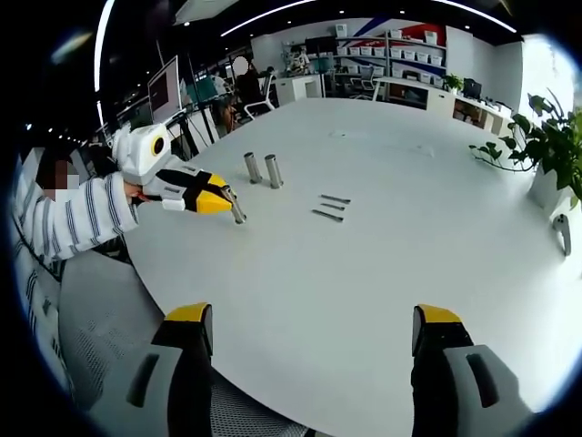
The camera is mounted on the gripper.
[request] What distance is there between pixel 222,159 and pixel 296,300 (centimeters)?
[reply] Approx. 47.2 centimeters
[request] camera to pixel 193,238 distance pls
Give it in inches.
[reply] Approx. 12.0 inches
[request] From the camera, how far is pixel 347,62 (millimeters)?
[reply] Approx. 3633 millimeters
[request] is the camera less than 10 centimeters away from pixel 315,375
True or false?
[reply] False
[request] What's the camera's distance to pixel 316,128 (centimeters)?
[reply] Approx. 57.5 centimeters
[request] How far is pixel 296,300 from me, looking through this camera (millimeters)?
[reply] Approx. 209 millimeters
